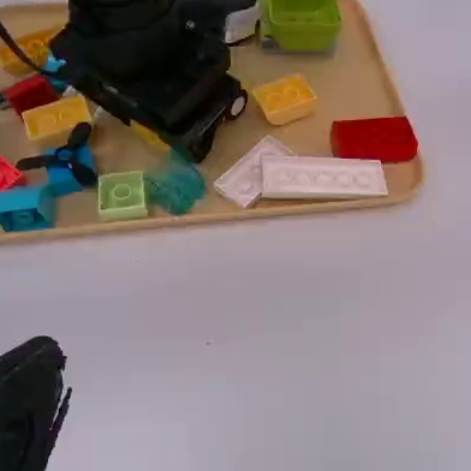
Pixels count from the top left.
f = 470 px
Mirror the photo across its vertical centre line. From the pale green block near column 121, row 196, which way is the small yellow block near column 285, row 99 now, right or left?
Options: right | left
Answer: left
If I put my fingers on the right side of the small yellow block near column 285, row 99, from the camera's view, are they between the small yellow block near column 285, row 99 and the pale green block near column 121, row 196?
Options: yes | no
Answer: no
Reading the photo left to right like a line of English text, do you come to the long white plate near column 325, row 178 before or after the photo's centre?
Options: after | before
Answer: after
